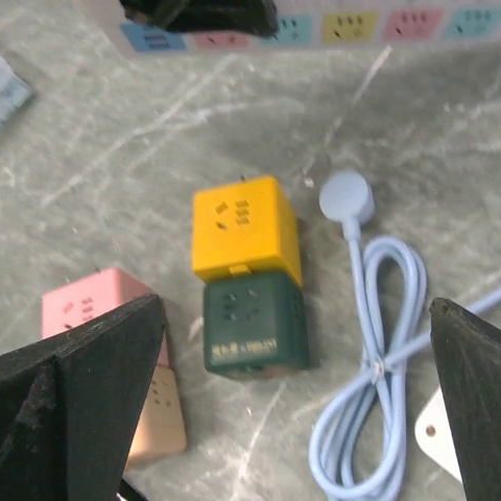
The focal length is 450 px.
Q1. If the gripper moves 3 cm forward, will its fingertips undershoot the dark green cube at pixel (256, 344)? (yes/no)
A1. yes

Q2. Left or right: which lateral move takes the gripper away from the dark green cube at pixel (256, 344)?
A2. right

